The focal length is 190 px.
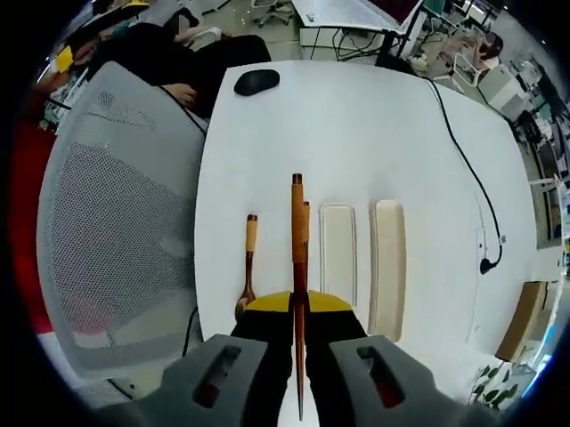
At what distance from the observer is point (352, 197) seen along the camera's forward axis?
0.29m

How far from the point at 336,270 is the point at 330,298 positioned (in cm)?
18.1

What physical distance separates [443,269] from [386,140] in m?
0.27

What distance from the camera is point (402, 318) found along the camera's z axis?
225 millimetres

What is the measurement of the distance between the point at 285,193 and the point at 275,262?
10.8 cm

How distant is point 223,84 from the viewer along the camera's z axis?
355 mm

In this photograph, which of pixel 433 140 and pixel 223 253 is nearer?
pixel 223 253

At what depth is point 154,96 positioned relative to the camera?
200 mm

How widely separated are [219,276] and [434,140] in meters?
0.50

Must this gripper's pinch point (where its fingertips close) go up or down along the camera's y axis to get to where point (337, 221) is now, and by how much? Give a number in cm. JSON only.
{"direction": "up", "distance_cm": 3.5}

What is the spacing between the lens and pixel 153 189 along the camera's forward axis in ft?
0.76

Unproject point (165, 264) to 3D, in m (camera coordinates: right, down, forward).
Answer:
(-0.206, 0.091, 0.239)

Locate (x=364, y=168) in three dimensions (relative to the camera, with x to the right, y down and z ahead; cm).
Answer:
(11.9, -6.7, 30.1)

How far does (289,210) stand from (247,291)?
0.459ft

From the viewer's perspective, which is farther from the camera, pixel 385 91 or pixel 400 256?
pixel 385 91

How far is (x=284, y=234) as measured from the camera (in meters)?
0.28

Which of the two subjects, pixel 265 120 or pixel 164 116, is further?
pixel 265 120

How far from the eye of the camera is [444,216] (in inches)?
10.97

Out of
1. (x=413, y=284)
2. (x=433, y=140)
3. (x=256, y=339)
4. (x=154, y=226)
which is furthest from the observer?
(x=433, y=140)

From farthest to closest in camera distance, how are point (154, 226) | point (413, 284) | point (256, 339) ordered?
point (413, 284)
point (154, 226)
point (256, 339)

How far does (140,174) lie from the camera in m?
0.20

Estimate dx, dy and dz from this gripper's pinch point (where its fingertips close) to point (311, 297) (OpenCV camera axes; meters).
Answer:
(-0.002, -0.004, -0.030)

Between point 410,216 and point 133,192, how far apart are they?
1.429ft

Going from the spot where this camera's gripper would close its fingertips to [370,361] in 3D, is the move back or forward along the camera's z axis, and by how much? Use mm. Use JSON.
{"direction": "back", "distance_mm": 81}

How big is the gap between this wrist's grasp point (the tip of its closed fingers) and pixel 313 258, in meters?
0.15

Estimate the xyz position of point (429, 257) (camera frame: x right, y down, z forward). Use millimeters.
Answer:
(240, 89, 264)

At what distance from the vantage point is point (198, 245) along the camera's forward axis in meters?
0.28
